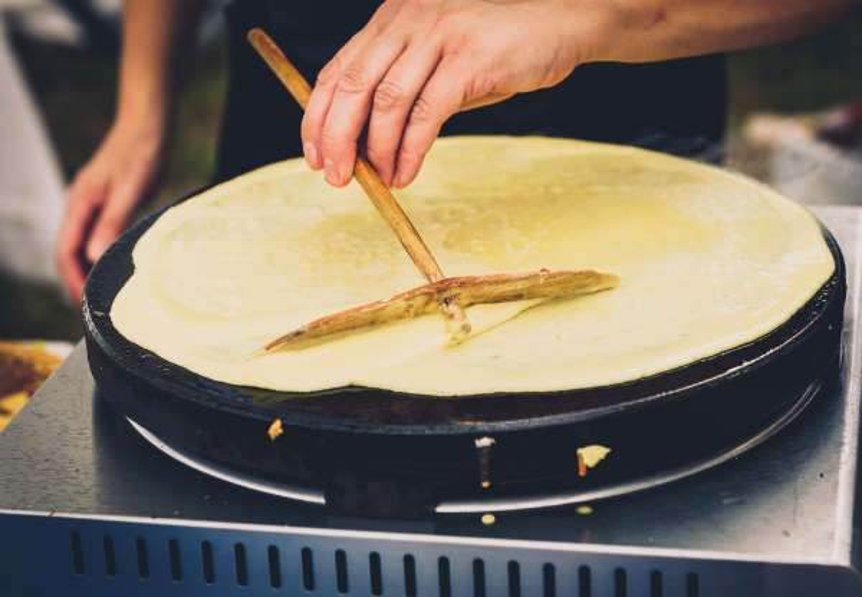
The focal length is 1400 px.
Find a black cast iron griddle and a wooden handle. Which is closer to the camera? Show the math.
Black cast iron griddle: at (446, 431), depth ~ 65.6 cm
Wooden handle: at (364, 177), depth ~ 78.6 cm
Depths: 65.6 < 78.6
Closer to the camera: black cast iron griddle
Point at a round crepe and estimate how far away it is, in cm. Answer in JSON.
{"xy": [473, 223], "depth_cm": 88.3}
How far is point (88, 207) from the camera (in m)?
1.07
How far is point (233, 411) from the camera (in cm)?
67.6
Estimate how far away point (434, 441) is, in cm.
65.7
